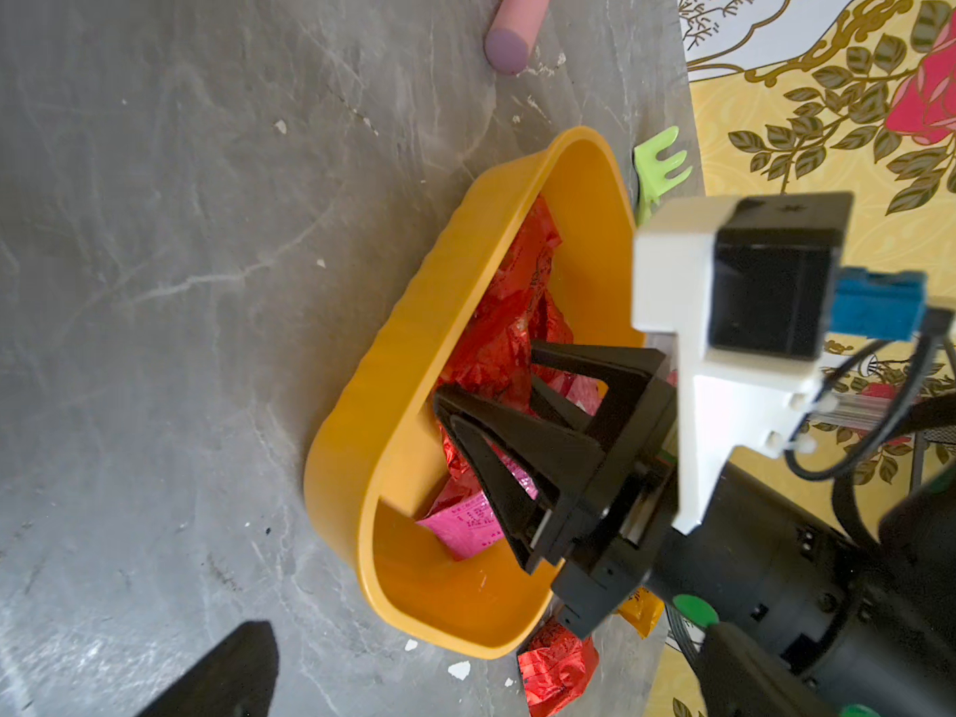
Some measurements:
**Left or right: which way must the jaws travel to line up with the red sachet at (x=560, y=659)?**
Right

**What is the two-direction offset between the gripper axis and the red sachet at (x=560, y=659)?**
Right by 69 mm / down by 278 mm

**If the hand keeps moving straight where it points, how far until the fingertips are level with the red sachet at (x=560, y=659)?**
~188 mm

